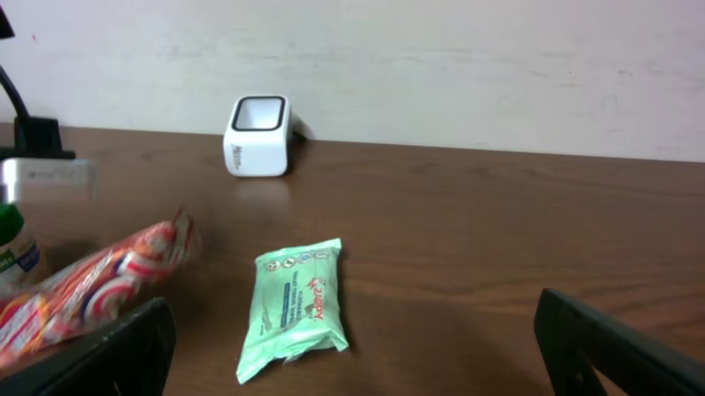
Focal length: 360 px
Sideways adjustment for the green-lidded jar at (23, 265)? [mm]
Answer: 289 millimeters to the left
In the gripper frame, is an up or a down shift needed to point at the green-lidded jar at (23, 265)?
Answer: down
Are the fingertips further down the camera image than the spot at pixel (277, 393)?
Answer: no
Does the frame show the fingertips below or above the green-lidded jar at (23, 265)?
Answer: below
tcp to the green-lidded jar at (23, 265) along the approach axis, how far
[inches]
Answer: 7.3 inches
